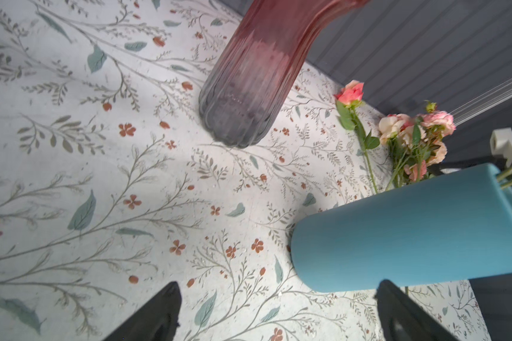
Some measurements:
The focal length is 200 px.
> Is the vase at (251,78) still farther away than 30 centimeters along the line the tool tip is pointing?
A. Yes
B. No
B. No
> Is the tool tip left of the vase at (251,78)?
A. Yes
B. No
B. No
